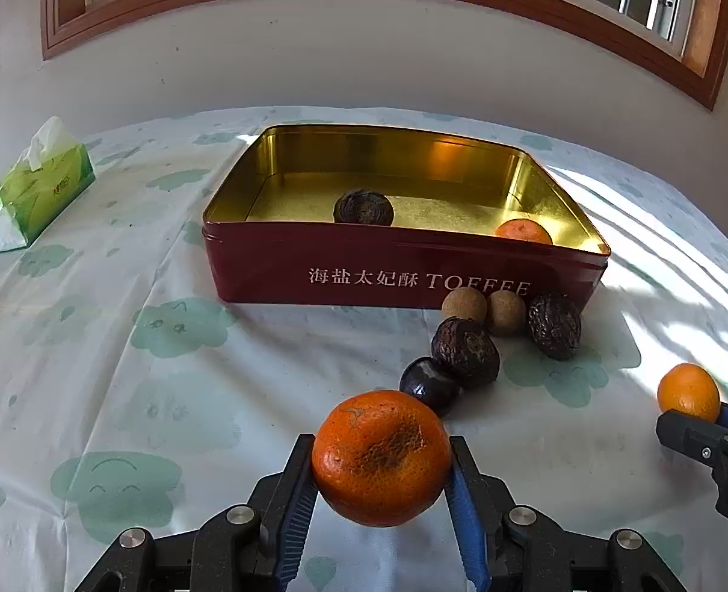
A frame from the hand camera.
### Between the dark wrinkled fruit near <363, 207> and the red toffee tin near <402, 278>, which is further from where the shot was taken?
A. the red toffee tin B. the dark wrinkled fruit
B

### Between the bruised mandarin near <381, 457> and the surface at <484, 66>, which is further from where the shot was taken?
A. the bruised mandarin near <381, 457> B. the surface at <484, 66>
B

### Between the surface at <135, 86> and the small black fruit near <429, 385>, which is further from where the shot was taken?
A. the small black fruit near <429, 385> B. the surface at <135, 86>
B

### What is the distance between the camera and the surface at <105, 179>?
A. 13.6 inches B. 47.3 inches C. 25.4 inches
A

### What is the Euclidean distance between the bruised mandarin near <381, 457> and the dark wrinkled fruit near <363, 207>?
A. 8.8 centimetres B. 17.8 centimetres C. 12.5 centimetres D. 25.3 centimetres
B

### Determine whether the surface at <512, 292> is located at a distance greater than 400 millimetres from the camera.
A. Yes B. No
B

